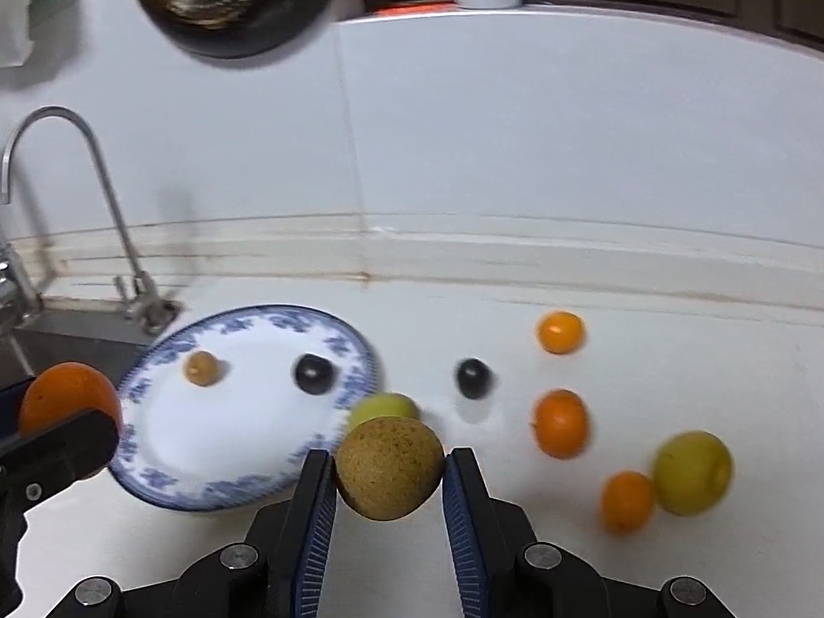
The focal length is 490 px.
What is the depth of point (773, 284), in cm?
36.7
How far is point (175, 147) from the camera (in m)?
0.467
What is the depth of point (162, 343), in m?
0.410
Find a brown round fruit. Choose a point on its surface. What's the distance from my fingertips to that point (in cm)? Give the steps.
Where the fingertips would meet: at (393, 467), depth: about 12.9 cm
Brown round fruit: at (390, 470), depth: about 11.1 cm
Ahead = object depth - fingertip depth = 11.1 - 12.9 = -1.8 cm
Right of the fingertips: about -0.1 cm
Down from the fingertips: about -0.4 cm
Straight-line distance = sqrt(ahead^2 + right^2 + down^2) = sqrt((-1.8)^2 + (-0.1)^2 + (-0.4)^2) = 1.8 cm
